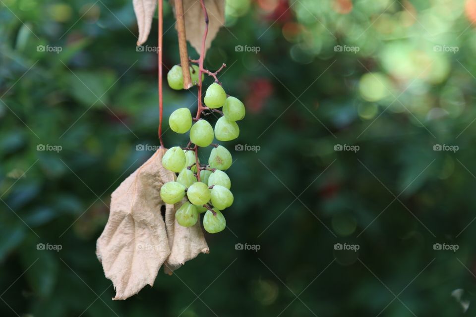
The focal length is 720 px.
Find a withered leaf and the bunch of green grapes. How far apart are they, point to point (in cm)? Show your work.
Withered leaf: at (136, 229), depth ≈ 43.8 cm
Bunch of green grapes: at (188, 160), depth ≈ 44.6 cm
Offset in the image plane ≈ 5.2 cm
Depth offset = 44.6 − 43.8 = 0.8 cm
Total distance = √(offset in the image plane² + depth offset²) = √(5.2² + 0.8²) = 5.3 cm
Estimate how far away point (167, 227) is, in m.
0.44
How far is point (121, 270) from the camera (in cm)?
43.0
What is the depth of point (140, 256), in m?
0.43
